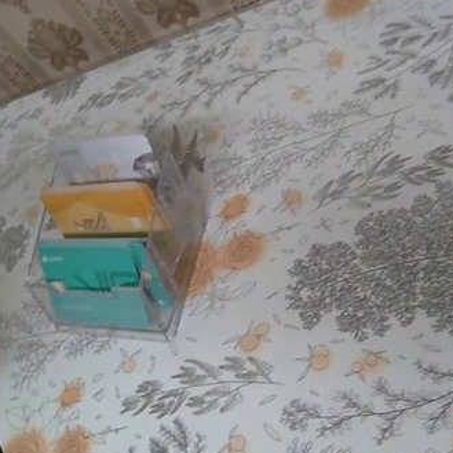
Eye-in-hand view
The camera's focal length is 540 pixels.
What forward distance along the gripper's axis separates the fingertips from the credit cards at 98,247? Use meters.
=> Approximately 0.249 meters.
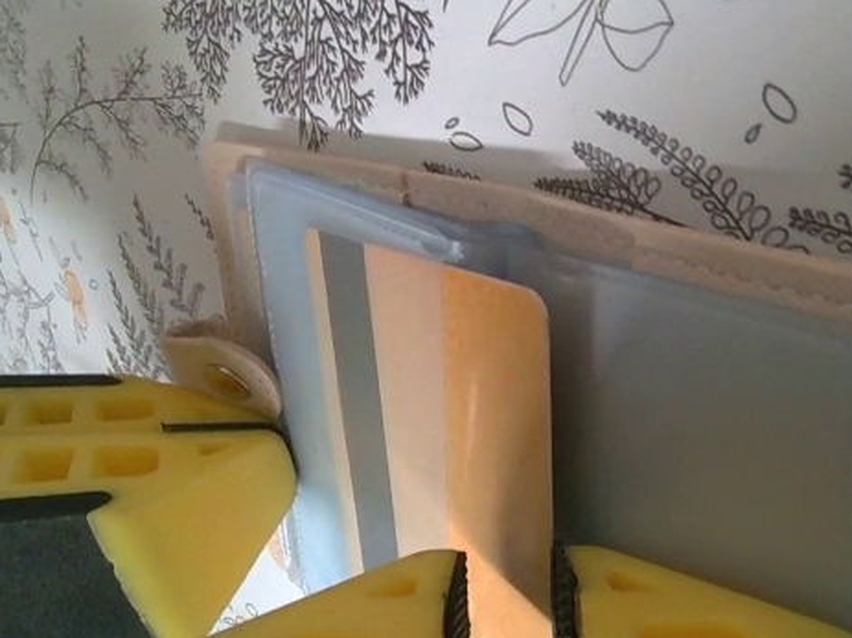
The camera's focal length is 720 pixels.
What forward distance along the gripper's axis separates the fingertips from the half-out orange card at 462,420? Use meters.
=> Approximately 0.016 meters.
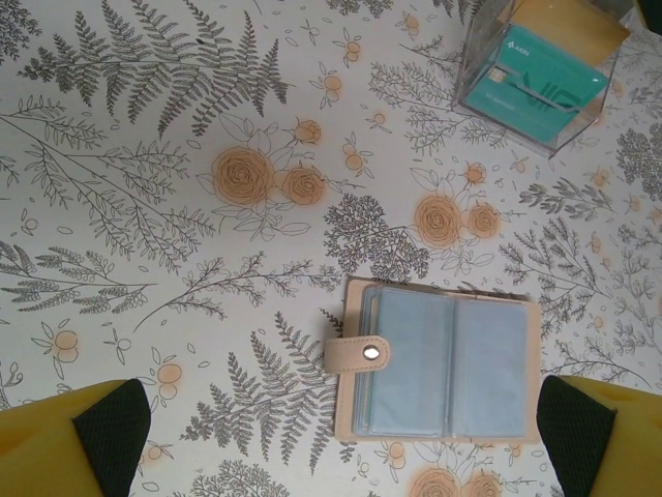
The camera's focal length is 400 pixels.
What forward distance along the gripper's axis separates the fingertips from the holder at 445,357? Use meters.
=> Approximately 0.150 meters.
